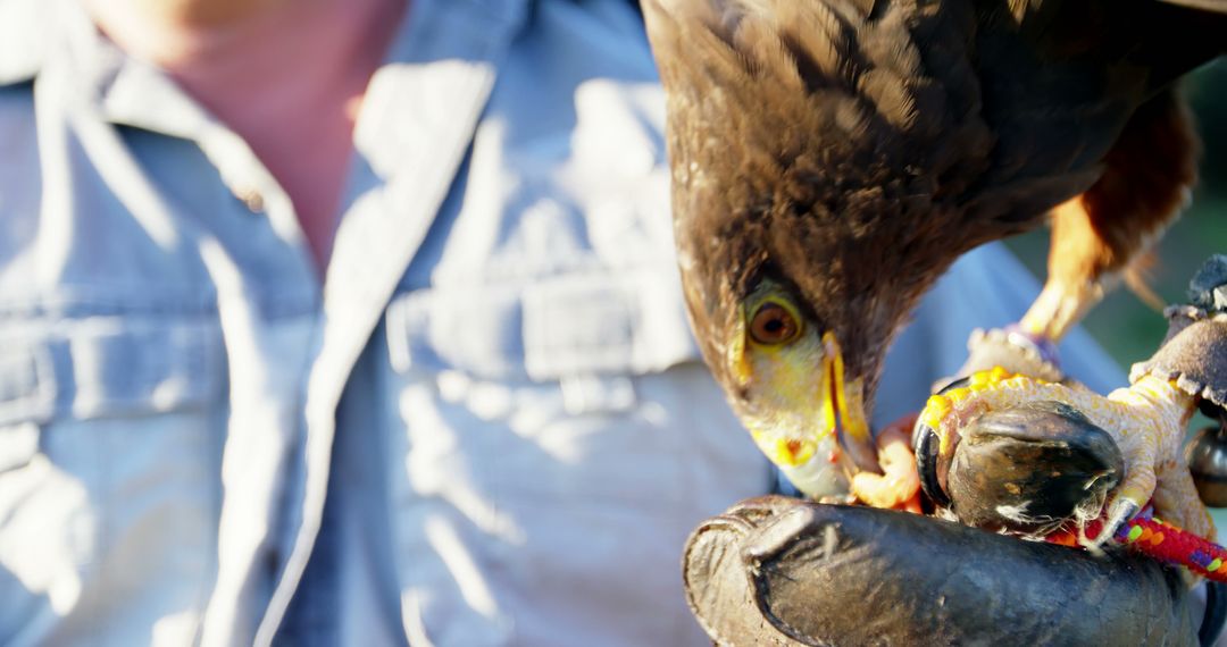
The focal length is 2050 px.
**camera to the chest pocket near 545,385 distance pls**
80.6 cm

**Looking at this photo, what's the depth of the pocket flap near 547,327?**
80.8 cm

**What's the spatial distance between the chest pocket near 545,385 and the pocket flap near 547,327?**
2.3 cm

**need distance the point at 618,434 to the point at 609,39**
17.5 cm

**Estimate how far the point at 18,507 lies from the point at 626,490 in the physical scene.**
23.0 cm

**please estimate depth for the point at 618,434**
79.7 cm

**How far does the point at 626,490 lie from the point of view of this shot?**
79.5 cm

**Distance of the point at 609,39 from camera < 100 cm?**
yep

